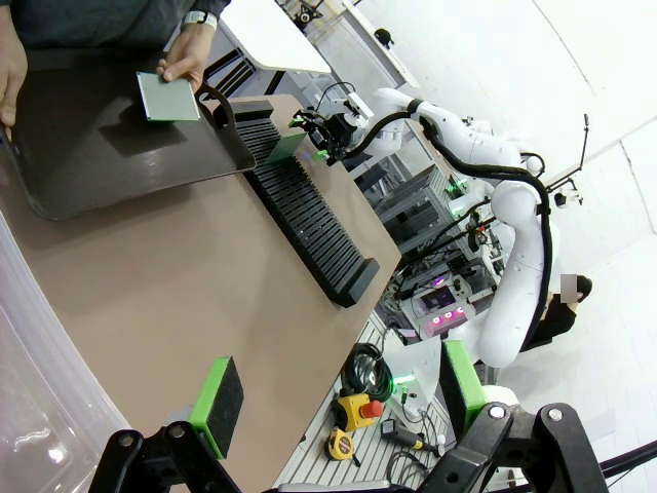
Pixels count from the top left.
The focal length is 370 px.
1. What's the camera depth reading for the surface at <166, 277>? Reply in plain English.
Around 482 millimeters.
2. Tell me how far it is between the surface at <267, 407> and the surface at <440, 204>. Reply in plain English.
My estimate is 2170 millimeters.
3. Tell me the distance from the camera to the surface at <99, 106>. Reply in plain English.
The surface at <99, 106> sits about 448 millimeters away.
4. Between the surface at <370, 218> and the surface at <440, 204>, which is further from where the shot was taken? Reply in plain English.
The farther one is the surface at <440, 204>.
